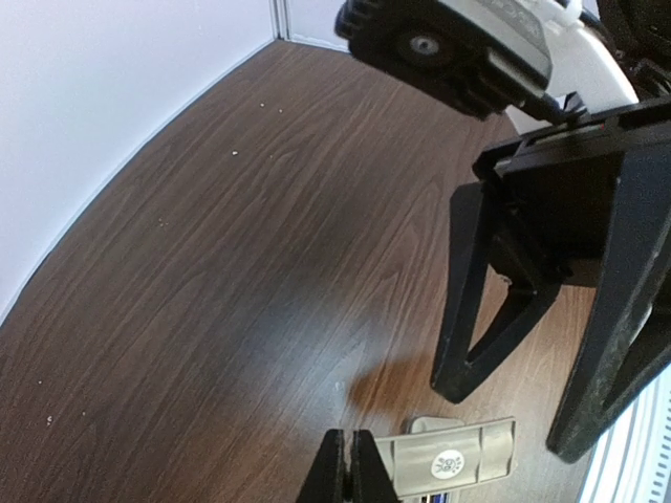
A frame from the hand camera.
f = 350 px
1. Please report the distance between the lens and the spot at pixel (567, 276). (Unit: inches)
approximately 5.3 inches
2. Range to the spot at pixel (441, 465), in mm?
approximately 95 millimetres
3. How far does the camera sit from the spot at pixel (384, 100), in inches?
approximately 20.2 inches
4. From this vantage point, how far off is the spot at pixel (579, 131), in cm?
approximately 9.4 centimetres
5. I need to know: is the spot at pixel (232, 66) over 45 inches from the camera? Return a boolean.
false
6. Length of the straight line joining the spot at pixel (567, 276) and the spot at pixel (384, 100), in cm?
approximately 46.0 centimetres
